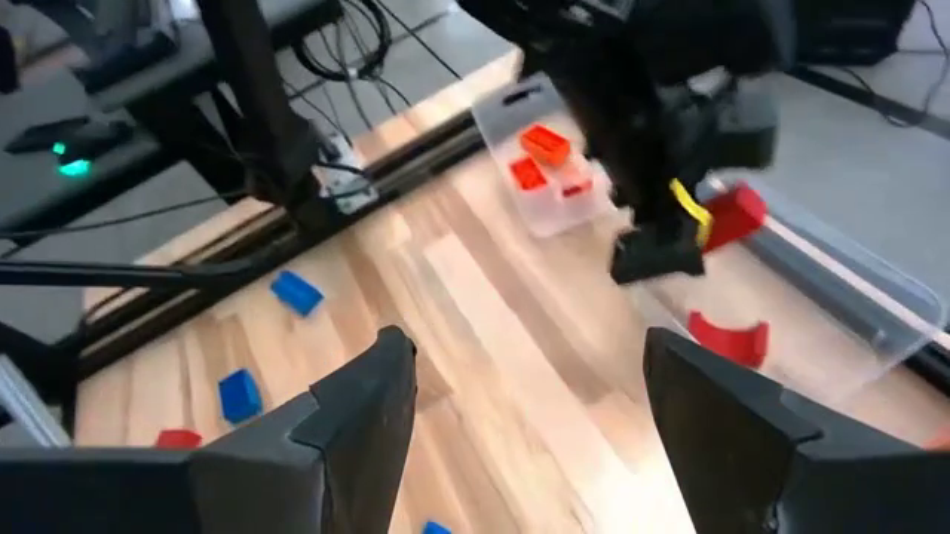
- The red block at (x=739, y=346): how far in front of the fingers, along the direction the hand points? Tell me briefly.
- Estimated 256 mm.
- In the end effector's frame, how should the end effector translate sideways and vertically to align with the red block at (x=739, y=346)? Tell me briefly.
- Move the gripper 204 mm right and 143 mm down.
